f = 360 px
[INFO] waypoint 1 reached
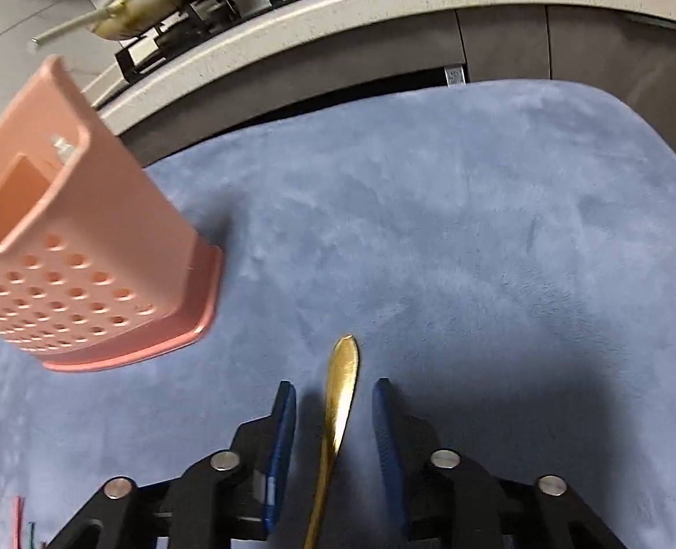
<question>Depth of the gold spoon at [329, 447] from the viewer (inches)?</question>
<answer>4.7</answer>
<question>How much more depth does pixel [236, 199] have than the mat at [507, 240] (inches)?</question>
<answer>3.4</answer>
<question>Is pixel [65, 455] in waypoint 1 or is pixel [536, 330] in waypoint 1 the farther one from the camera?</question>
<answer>pixel [65, 455] in waypoint 1</answer>
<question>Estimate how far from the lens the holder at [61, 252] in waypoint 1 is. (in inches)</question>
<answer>4.3</answer>
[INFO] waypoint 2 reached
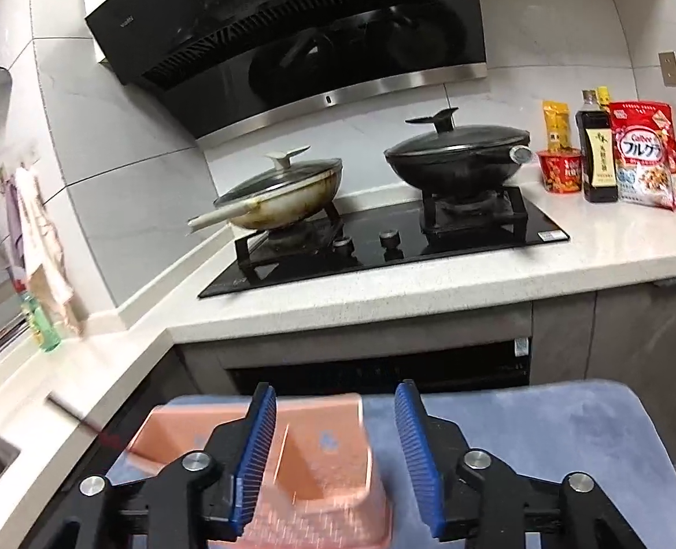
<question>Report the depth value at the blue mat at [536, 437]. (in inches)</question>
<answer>11.8</answer>
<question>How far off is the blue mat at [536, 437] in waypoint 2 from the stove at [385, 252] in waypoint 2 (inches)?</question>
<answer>17.7</answer>
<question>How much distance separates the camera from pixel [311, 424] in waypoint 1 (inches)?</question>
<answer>5.0</answer>
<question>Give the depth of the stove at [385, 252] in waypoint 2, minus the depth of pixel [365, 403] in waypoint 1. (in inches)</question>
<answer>21.9</answer>
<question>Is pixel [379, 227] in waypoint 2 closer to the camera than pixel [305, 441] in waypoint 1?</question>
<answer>No.</answer>
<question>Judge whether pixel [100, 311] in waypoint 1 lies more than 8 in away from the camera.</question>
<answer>No.</answer>
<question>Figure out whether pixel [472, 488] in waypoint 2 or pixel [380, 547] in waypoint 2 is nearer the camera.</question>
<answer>pixel [472, 488] in waypoint 2</answer>
